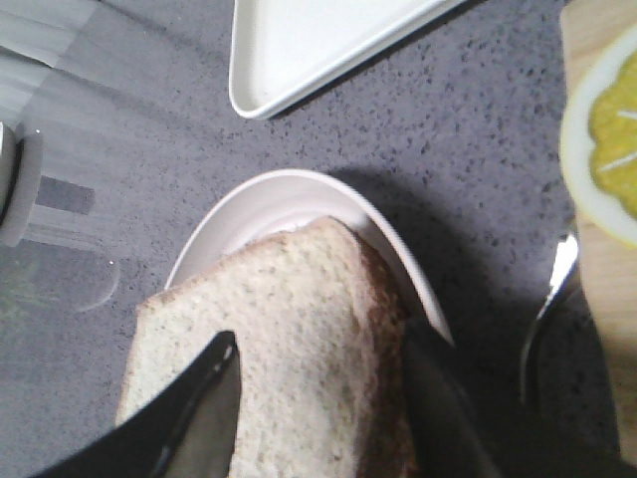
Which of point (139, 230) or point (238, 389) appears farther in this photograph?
point (139, 230)

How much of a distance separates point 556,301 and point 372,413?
0.185 ft

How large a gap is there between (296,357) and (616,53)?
0.393 feet

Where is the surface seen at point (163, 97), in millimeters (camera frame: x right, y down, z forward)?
(-119, -103, 388)

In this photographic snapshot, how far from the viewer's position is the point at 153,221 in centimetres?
34.0

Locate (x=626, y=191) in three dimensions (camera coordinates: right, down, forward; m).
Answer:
(0.070, -0.008, 0.112)

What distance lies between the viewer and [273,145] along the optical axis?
25.5cm

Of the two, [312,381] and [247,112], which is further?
[247,112]

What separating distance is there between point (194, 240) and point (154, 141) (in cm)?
16.1

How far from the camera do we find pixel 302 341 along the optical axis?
15.2 centimetres

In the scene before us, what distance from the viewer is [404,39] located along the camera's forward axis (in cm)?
20.4

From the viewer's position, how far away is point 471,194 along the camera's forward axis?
0.526ft

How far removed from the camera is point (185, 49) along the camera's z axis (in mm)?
380

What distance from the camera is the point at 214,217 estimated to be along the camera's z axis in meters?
0.236

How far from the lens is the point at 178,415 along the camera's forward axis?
7.7 cm

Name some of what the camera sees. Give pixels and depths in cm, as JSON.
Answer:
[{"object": "bread", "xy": [300, 330], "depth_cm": 15.4}, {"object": "lemon slice", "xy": [607, 130], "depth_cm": 11.8}, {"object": "metal utensil", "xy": [547, 300], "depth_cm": 13.2}]

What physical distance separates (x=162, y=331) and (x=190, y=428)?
0.462 ft

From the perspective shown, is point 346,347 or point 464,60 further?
point 464,60
